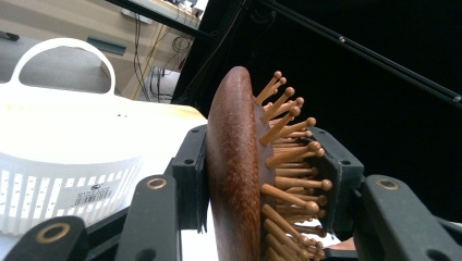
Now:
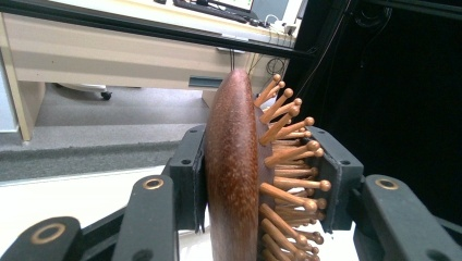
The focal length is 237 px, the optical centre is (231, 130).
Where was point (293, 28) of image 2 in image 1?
[200, 12]
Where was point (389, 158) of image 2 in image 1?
hidden
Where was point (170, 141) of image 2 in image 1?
hidden
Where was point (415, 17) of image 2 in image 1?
[290, 23]
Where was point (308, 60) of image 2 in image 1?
[210, 42]
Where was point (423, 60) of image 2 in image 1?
[292, 57]
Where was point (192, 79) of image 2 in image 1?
[90, 40]
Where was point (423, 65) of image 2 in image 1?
[291, 61]
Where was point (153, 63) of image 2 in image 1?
[39, 10]
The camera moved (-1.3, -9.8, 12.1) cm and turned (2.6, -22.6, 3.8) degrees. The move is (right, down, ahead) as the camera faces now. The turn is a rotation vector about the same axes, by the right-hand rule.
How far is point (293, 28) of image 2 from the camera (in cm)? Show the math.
Same point in image 1: (200, 12)
Lens distortion: small
Without the rotation = (200, 12) rotated by (-2.6, 22.6, -3.8) degrees = (287, 22)
Shift in x = 287 - 293 = -6 px, too small to triangulate
Depth by eye ≈ 149.5 cm
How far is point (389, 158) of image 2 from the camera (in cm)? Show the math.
Same point in image 1: hidden, so can't triangulate
Depth by eye ≈ 116.3 cm
